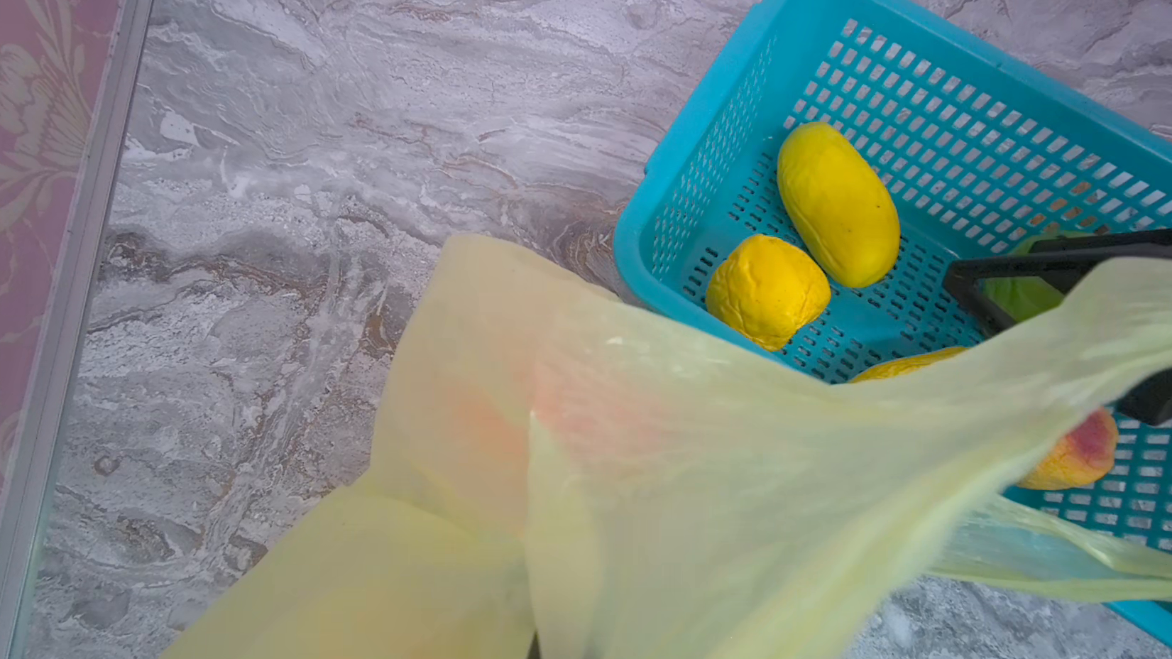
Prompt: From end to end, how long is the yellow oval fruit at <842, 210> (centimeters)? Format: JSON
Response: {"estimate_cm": 11.9}

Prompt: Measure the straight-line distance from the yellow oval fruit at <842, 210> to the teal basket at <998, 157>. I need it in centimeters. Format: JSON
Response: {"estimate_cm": 11.1}

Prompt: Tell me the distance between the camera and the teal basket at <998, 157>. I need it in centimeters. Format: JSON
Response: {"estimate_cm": 32.6}

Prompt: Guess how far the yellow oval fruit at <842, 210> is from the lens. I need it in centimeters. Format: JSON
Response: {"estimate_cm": 32.7}

